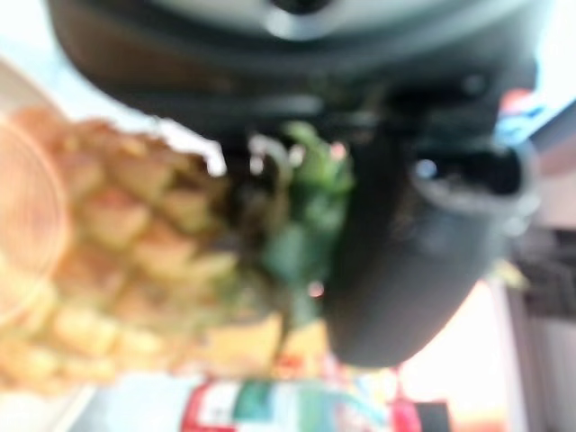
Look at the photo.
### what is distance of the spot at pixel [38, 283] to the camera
about 2.7 inches

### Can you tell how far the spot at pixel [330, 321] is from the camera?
about 2.9 inches

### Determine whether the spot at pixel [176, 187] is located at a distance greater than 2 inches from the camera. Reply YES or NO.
YES

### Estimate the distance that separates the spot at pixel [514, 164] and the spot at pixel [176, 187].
about 3.2 inches

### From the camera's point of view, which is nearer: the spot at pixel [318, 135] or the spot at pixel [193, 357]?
the spot at pixel [318, 135]

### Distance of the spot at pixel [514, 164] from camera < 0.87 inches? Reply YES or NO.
NO

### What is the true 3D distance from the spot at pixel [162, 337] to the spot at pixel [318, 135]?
about 3.1 inches

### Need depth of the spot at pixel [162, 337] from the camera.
about 3.4 inches

